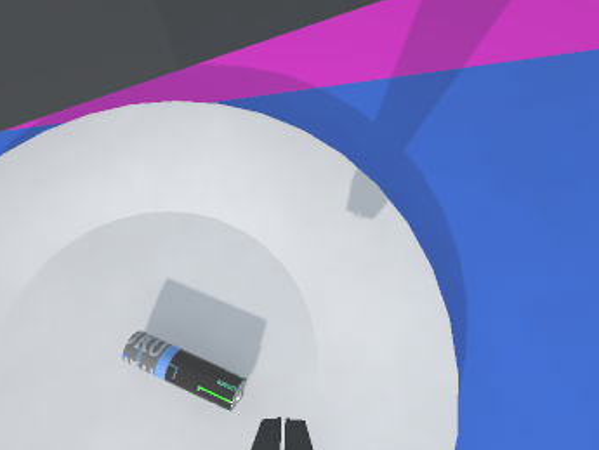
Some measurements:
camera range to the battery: 0.167 meters.
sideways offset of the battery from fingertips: 0.040 meters left.
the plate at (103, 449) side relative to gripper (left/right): Left.
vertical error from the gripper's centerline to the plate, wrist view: 0.042 meters down.
